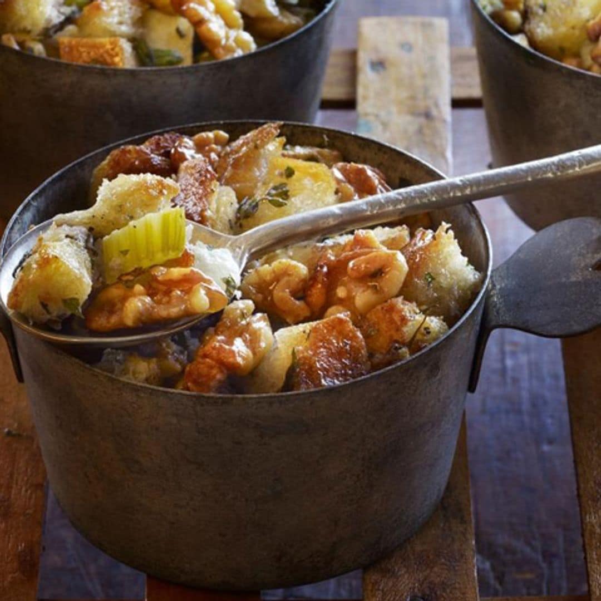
- Give the depth of the toasted bread cube at (122,202) relative to the camera. [inches]
- The depth is 15.9 inches.
- Looking at this photo, what's the depth of the crumbled bread piece at (97,51) in inches?
- Looks like 19.3 inches.
- Depth estimate for the chopped walnut at (154,299), please. [inches]
- That's 15.4 inches.
